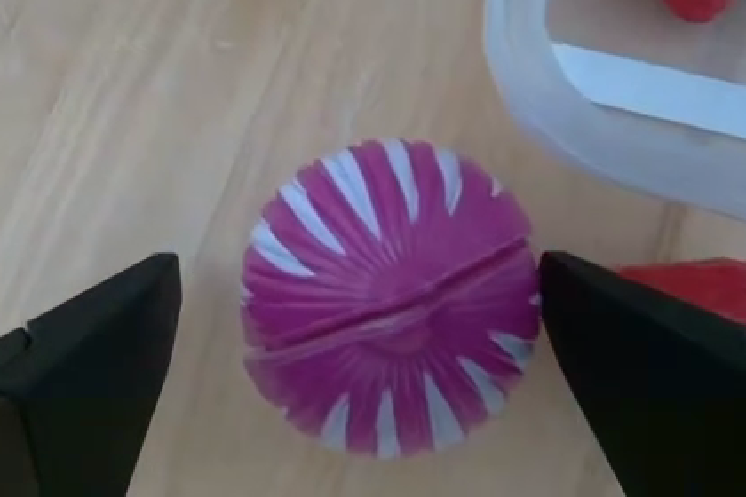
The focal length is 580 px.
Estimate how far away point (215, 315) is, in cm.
12.8
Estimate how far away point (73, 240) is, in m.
0.132
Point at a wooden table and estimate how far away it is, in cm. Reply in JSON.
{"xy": [59, 89], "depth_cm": 13.8}
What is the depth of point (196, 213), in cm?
13.2
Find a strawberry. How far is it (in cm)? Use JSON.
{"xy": [734, 293], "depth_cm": 10.3}
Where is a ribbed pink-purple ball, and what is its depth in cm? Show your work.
Pixel: (388, 299)
Opposite edges: (391, 141), (391, 457)
Apparent size = 457 - 141 = 316 px
Real size ≈ 5.2 cm
Depth = focal length · real size / apparent size = 580 · 5.2 / 316 = 9.5 cm
